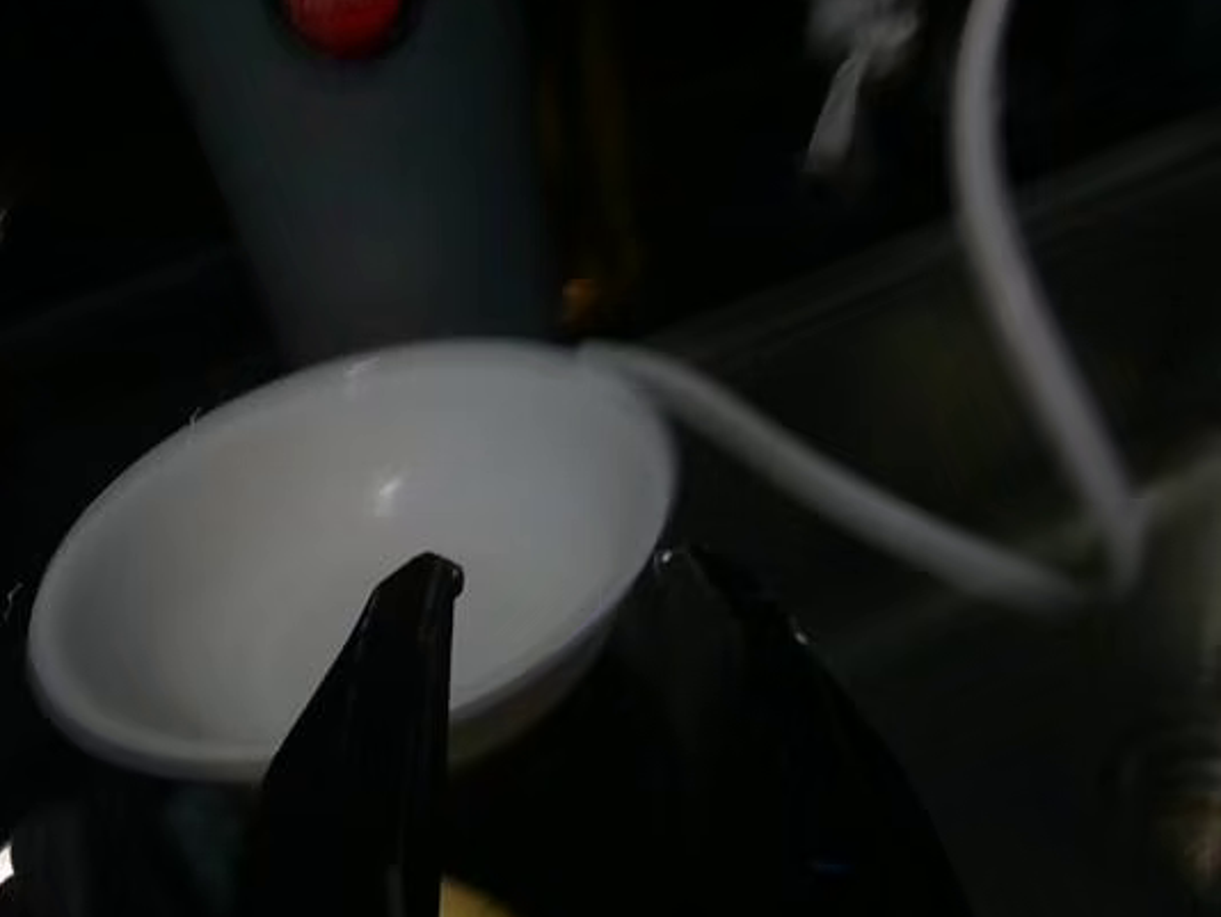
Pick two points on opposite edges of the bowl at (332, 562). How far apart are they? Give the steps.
True size ≈ 14.3 cm
Edge pixels: (42, 586), (658, 537)
Apparent size = √((658 - 42)² + (586 - 537)²) = 618 px
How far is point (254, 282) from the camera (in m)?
0.311
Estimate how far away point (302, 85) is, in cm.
26.1
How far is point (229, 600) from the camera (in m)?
0.252
